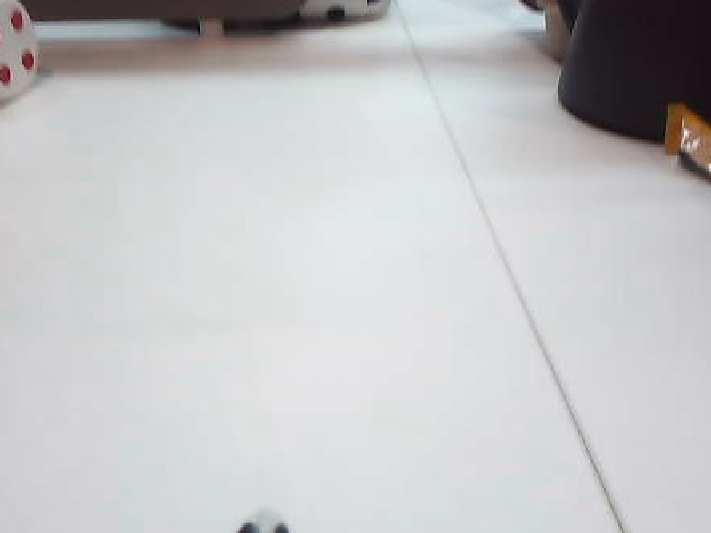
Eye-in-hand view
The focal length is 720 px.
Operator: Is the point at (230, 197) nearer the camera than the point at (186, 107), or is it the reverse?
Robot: The point at (230, 197).
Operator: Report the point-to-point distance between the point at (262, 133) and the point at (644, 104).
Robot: About 27.3 centimeters.
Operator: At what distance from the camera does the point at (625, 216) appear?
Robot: About 43.8 centimeters.
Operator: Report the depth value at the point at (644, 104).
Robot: About 51.7 centimeters.
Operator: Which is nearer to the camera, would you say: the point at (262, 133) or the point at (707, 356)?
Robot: The point at (707, 356).
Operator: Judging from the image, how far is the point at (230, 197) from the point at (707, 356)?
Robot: About 27.8 centimeters.
